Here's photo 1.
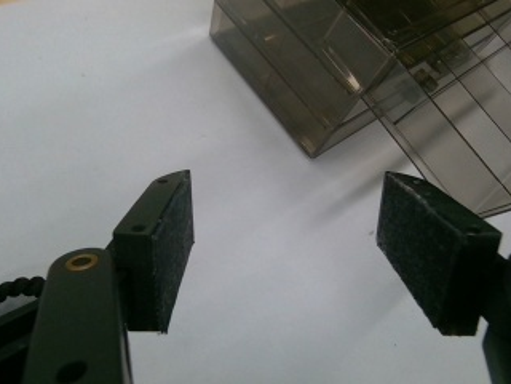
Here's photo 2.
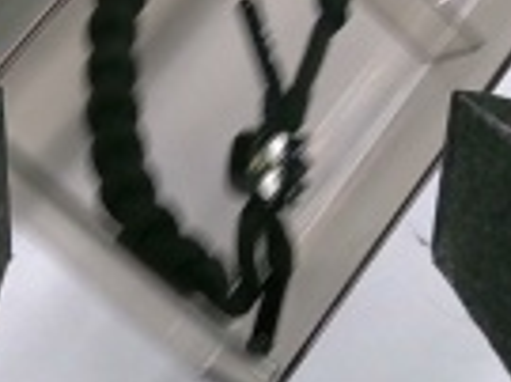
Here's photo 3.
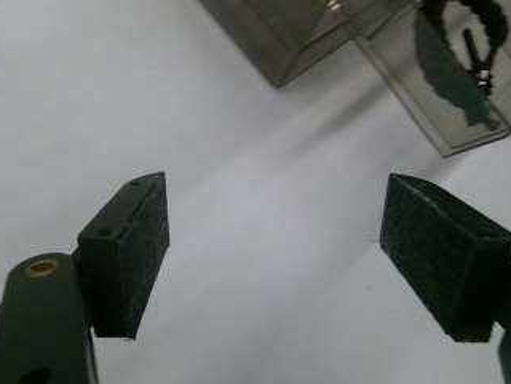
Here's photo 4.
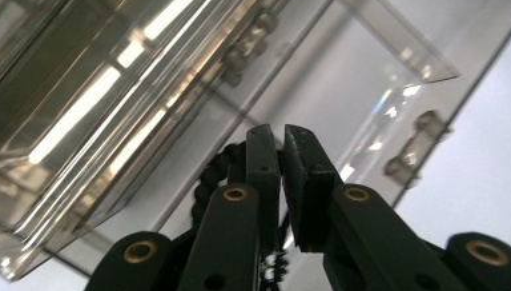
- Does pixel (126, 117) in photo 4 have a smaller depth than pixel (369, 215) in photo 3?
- Yes
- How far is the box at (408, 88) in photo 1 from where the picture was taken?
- 0.176 m
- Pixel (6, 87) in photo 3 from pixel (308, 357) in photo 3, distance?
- 0.220 m
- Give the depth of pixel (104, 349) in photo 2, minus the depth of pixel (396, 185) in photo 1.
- 0.116 m
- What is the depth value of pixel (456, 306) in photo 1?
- 0.075 m
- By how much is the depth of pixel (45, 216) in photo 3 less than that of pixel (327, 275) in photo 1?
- 0.051 m
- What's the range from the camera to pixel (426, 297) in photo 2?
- 0.243 m
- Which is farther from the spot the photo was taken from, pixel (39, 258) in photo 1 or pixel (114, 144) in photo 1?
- Pixel (114, 144) in photo 1
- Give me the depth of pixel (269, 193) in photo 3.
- 0.205 m
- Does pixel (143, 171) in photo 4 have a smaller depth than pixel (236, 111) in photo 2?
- Yes
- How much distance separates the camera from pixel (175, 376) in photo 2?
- 0.220 m
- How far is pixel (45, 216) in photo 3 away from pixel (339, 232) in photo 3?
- 0.162 m
